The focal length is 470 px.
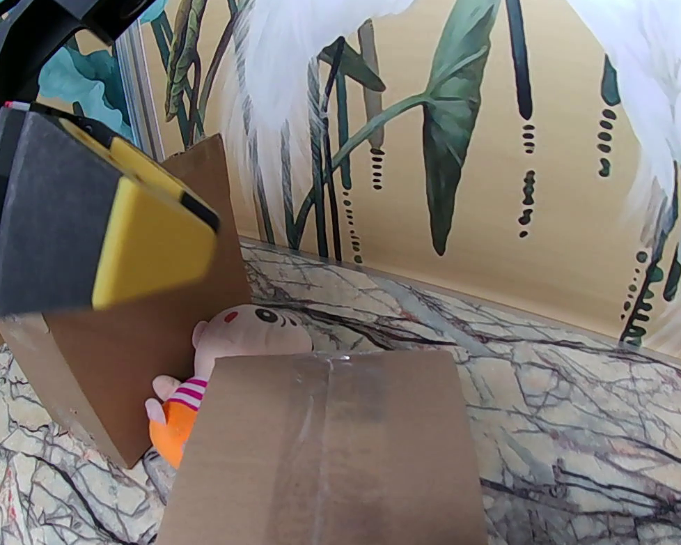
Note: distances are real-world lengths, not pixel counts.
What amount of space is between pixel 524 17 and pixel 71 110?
25.92 inches

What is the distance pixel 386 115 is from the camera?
20.85 inches

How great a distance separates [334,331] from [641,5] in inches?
19.37

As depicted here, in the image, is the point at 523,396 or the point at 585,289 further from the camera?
the point at 585,289

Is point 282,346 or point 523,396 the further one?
point 523,396

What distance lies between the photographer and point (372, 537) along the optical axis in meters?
0.155

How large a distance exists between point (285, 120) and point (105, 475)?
48.4 centimetres

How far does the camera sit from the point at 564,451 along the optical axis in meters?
0.355

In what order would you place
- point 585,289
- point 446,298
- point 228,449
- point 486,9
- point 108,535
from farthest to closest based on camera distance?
point 446,298, point 585,289, point 486,9, point 108,535, point 228,449

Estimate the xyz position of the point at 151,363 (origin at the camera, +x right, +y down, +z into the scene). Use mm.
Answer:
(-161, 76, 372)

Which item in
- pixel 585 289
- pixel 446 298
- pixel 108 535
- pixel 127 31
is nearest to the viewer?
pixel 108 535

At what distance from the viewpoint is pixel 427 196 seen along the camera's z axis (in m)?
0.555

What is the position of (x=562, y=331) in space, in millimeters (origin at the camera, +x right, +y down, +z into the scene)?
(259, 64, 494)

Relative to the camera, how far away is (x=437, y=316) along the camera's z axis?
0.531 metres

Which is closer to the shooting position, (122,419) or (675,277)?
(122,419)

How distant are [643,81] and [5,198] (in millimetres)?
494

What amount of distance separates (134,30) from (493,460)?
79.7cm

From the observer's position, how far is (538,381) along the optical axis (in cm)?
43.2

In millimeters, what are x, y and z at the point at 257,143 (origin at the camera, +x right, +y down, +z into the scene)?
(-117, -188, 654)

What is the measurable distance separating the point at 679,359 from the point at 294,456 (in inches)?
20.16

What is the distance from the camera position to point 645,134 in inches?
14.76

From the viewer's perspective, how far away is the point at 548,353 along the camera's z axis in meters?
0.464

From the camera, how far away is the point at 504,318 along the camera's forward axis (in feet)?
1.706
